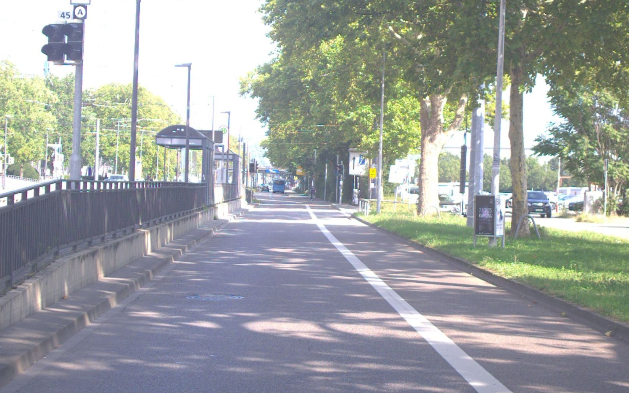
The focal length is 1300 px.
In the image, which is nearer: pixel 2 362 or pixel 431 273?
pixel 2 362

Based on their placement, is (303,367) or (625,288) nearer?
(303,367)

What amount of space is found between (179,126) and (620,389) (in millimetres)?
37928

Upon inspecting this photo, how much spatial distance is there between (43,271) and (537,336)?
539cm

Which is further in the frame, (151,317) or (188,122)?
(188,122)

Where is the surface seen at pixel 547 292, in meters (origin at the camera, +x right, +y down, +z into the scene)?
(3.10, 1.26, 17.40)

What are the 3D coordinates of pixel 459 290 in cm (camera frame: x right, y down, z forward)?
(211, 136, 1897)

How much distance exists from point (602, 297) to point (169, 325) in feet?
17.5

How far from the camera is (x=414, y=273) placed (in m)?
22.4

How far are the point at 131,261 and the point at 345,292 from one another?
446 centimetres

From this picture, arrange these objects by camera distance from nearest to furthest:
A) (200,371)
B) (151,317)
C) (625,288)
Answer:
(200,371)
(151,317)
(625,288)

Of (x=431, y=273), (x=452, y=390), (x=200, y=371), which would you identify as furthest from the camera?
(x=431, y=273)

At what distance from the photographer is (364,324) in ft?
46.6

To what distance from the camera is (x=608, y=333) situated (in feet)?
44.6

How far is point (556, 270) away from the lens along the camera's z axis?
20.9 meters

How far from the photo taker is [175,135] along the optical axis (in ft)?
154

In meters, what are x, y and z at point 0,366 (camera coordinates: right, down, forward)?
(-2.38, 1.28, 9.85)

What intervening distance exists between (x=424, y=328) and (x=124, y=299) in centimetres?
433

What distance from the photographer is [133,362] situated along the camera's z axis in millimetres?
11144

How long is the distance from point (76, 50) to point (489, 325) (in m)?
7.65

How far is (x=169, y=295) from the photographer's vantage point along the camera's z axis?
17778 millimetres

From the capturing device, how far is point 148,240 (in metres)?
23.6

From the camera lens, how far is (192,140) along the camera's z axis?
154 ft
